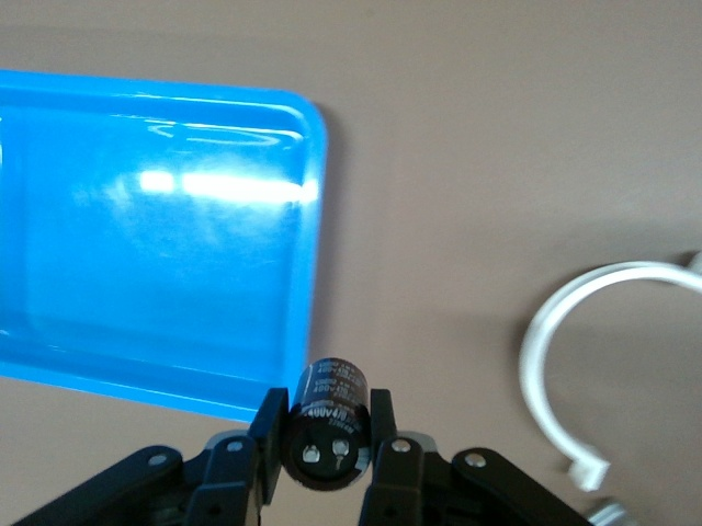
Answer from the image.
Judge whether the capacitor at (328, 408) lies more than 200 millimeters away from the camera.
No.
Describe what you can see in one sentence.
A black gripper holds a dark cylindrical capacitor over a beige surface, with a shiny blue tray on the left and a curved white object on the right.
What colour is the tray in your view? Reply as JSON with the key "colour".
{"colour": "blue"}
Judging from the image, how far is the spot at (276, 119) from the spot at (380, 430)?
260 millimeters.
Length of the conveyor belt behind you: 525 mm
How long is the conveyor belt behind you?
525 mm
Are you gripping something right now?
Yes, you are.
